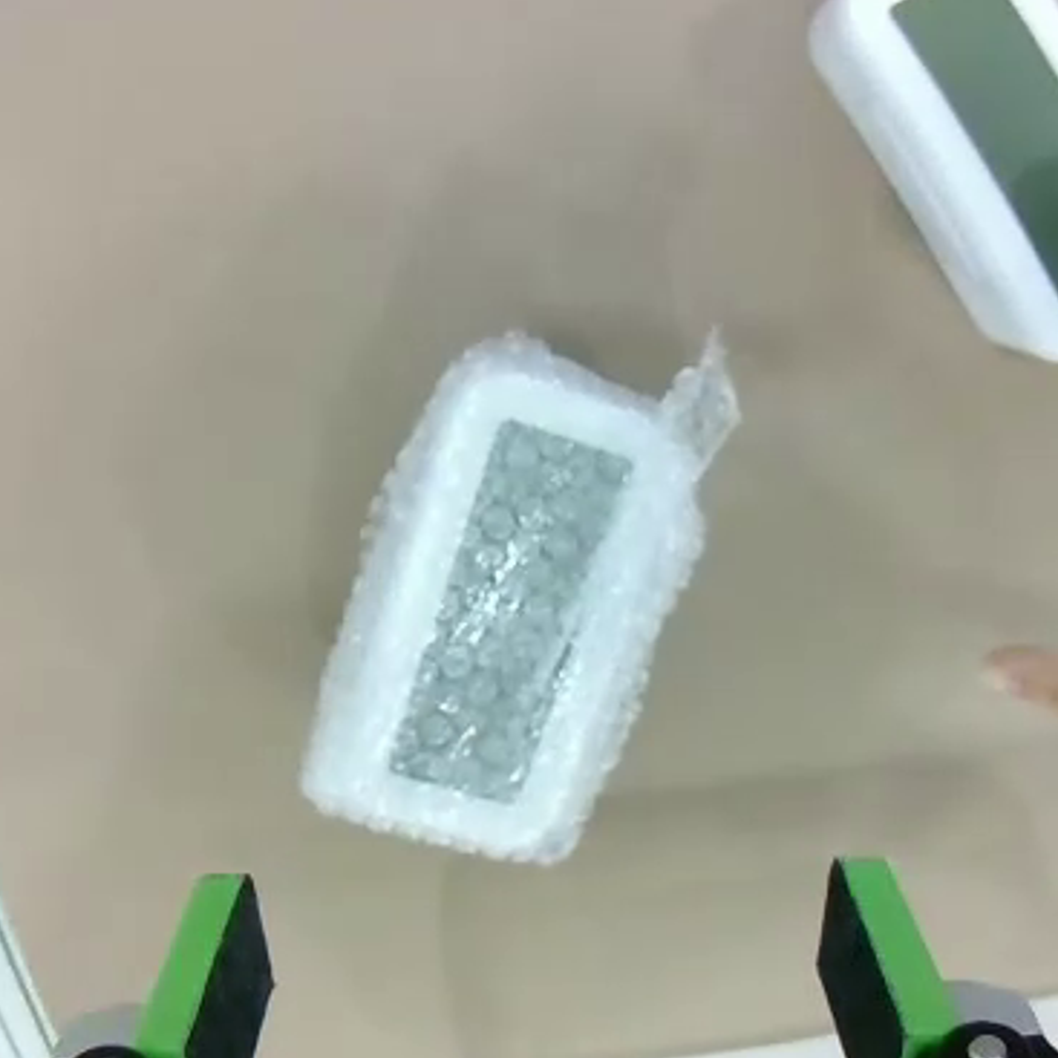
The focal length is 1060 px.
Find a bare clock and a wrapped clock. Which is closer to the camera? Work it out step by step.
Bare clock: pixel (1004, 134), depth ≈ 26.9 cm
Wrapped clock: pixel (505, 606), depth ≈ 29.9 cm
Compare the depths: 26.9 < 29.9
Answer: bare clock
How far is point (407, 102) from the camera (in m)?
0.312
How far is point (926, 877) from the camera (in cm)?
39.5
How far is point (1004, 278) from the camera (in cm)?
28.2
